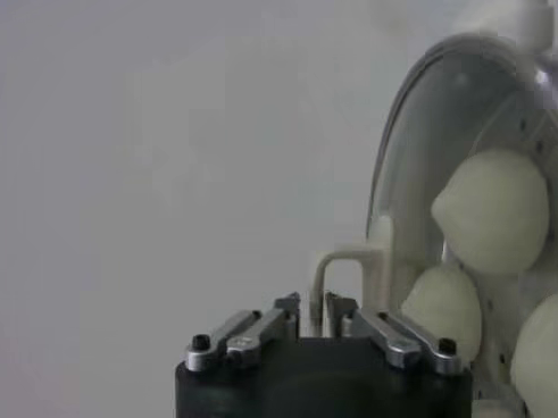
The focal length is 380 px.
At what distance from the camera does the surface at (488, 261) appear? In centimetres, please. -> 21.7 cm
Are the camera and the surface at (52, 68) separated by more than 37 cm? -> yes
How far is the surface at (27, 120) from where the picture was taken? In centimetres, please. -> 50.4 cm
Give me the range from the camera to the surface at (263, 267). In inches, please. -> 20.1 in
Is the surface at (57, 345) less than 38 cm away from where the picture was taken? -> no
